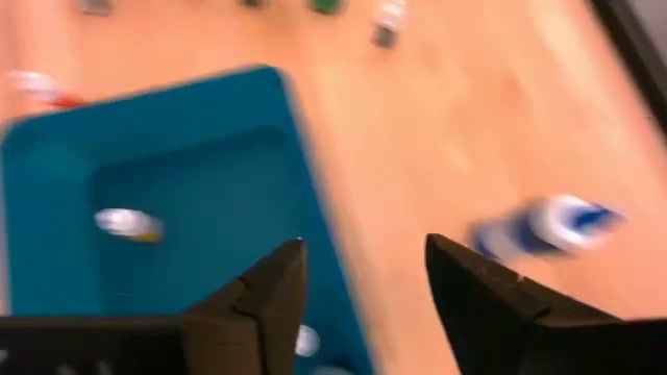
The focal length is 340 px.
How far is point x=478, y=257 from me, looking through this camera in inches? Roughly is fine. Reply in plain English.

It's 3 in away.

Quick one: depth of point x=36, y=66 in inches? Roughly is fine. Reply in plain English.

It's 12 in away.

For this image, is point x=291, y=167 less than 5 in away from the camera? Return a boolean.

false

